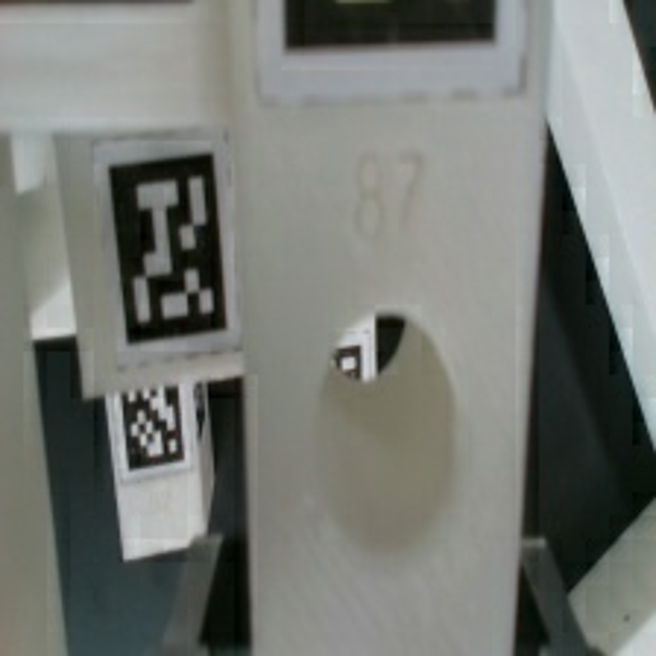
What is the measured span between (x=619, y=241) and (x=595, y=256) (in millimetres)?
16

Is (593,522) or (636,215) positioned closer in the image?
(636,215)

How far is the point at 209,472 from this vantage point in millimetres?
206

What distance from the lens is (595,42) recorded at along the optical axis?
16.2cm

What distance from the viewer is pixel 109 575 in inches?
8.27

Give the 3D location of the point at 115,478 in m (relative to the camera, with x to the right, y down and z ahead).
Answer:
(-0.092, 0.037, 0.196)

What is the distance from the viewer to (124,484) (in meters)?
0.197

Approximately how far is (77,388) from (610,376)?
23.2 cm

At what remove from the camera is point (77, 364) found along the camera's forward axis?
195 mm

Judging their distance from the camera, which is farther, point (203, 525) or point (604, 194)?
point (203, 525)

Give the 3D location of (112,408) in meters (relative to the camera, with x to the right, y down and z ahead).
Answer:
(-0.091, 0.020, 0.191)

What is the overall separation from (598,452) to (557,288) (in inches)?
1.97

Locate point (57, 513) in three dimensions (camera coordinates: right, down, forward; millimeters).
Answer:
(-121, 47, 204)

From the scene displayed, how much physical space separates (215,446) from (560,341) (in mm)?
155

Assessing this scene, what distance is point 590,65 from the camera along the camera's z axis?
163 millimetres

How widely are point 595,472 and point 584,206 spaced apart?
0.073 metres

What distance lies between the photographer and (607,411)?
0.688 feet

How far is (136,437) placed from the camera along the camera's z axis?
7.68 inches

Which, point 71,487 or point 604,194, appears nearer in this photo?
point 604,194

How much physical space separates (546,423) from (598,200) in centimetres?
6.0

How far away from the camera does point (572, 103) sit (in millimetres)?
171
